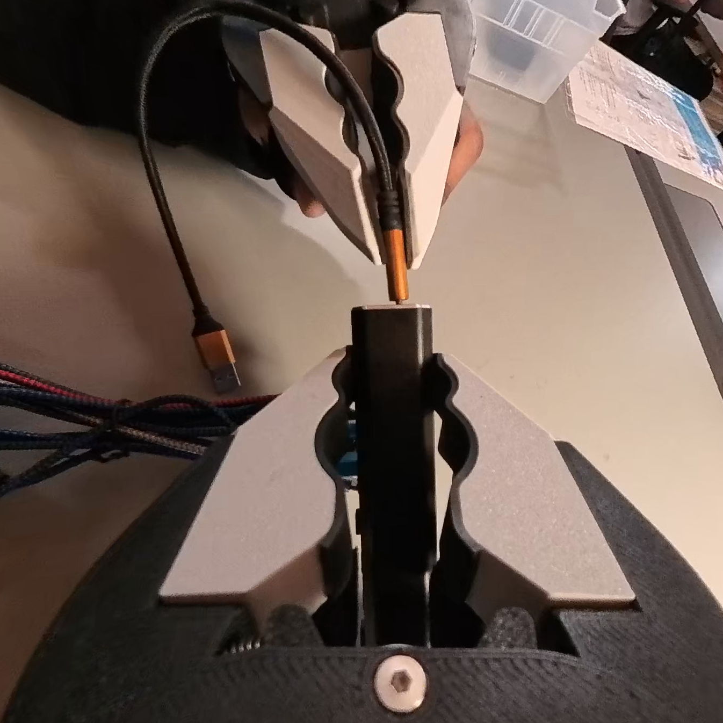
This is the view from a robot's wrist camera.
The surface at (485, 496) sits 7.7 centimeters from the camera.
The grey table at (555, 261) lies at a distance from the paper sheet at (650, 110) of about 40.8 centimeters.
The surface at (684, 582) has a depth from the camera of 6.0 centimeters.
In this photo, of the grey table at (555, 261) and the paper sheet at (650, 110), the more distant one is the paper sheet.
